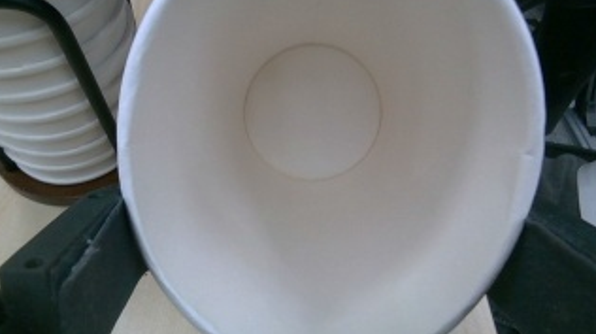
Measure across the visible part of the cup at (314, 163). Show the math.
True size ≈ 7.6 cm
Edge pixels: (119, 163), (538, 163)
Size in the image = 538 - 119 = 419 px
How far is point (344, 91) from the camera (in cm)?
13.3
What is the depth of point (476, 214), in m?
0.084
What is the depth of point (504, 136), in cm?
7.7
